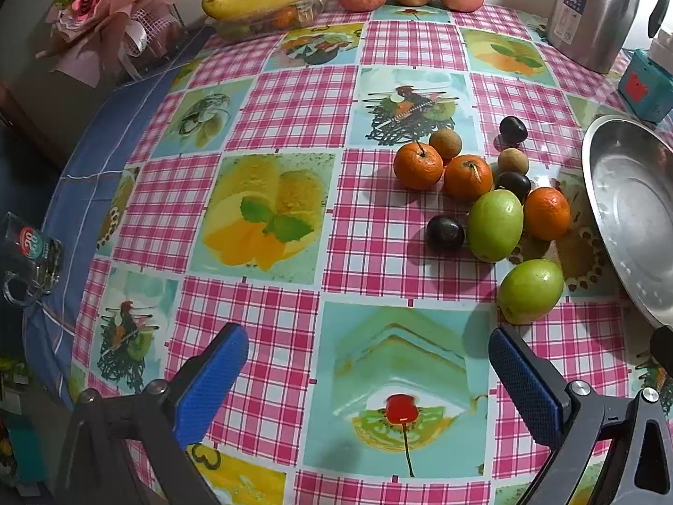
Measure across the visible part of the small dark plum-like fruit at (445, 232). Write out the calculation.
True span ~ 2.4 cm
Endpoints: (445, 215), (445, 250)
Apparent span = 250 - 215 = 35 px
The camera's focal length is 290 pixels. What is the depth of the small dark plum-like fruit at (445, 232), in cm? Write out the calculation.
Depth = focal length * true span / apparent span = 290 * 2.4 / 35 = 19.9 cm
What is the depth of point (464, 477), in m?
0.13
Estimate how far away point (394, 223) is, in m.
0.21
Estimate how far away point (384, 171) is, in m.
0.23
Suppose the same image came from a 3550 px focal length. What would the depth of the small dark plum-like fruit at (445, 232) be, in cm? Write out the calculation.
Depth = focal length * true span / apparent span = 3550 * 2.4 / 35 = 243.4 cm
